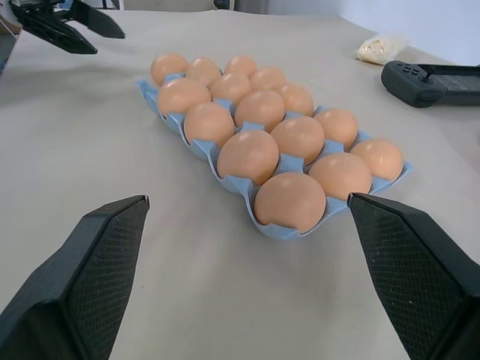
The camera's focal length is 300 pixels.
the egg at (290,200) span across ... 42 mm.
the egg at (290,200) depth (from camera) ... 176 mm.
